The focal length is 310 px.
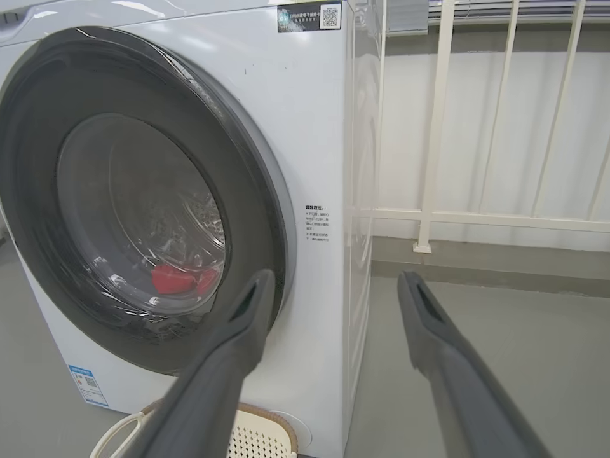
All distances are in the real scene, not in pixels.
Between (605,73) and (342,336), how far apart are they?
1.311 metres

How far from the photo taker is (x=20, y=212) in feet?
1.632

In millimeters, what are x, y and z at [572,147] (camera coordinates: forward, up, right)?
(1090, 303, 987)

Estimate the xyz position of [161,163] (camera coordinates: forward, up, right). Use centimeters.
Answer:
(47.6, 9.5, -20.9)

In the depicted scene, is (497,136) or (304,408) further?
(497,136)

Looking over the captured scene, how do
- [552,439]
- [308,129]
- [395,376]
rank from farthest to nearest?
1. [395,376]
2. [552,439]
3. [308,129]

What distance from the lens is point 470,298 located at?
1.068m

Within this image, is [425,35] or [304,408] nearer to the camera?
[304,408]

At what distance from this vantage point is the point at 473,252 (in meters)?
1.282

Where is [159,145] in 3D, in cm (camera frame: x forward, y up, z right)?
(45.3, 11.4, -20.2)

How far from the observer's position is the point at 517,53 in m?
1.105

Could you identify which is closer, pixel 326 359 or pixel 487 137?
pixel 326 359

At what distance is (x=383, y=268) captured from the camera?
1246 mm

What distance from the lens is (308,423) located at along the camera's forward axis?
0.515 meters

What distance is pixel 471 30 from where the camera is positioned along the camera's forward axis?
1.152 m

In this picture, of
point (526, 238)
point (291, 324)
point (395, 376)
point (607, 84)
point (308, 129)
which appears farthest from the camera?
point (526, 238)

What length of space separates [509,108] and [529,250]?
591 mm

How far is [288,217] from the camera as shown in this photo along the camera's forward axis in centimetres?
38.3

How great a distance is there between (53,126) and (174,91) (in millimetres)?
221

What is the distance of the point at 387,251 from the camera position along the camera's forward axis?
4.329ft

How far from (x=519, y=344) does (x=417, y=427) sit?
443 millimetres

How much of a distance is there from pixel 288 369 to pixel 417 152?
113.1 centimetres

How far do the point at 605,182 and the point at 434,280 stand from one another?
0.711 metres
